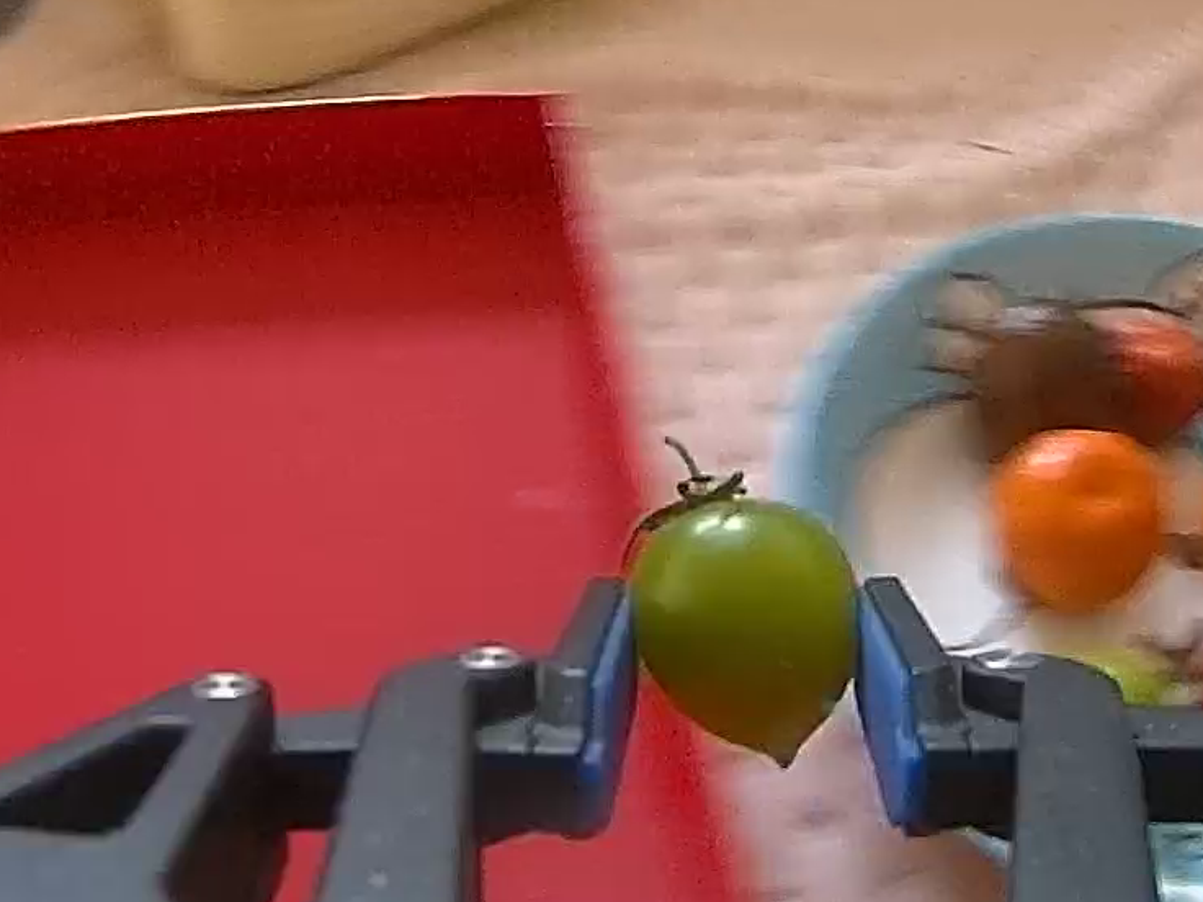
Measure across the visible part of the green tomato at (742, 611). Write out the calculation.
Real span ~ 2.9 cm
Endpoints: (685, 715), (800, 509)
Span in pixels = sqrt((800 - 685)**2 + (715 - 509)**2) = 236 px
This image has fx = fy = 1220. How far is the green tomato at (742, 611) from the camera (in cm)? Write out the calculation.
Distance from the camera = focal length * real span / span in pixels = 1220 * 2.9 / 236 = 15.0 cm
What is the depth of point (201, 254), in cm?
30.7
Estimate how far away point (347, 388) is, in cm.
28.1
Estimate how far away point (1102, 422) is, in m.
0.272
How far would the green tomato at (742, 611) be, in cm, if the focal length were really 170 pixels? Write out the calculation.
Distance from the camera = focal length * real span / span in pixels = 170 * 2.9 / 236 = 2.1 cm
